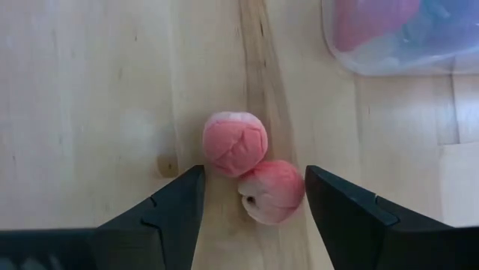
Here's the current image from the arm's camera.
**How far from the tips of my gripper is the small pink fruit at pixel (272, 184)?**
13 mm

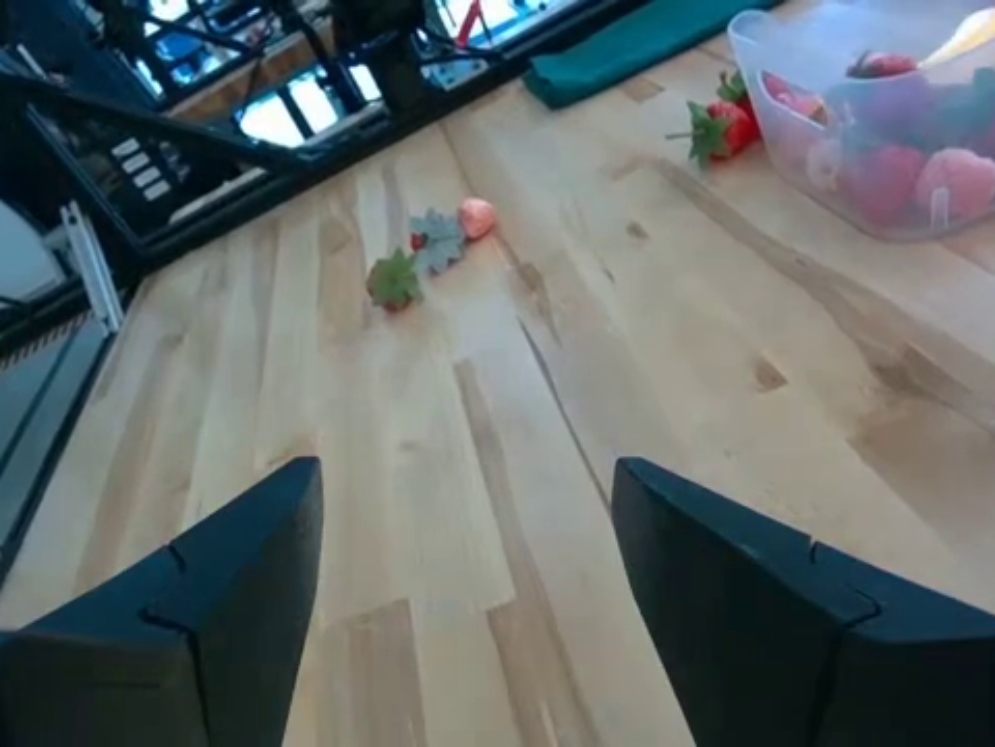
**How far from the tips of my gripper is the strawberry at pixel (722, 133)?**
366 mm

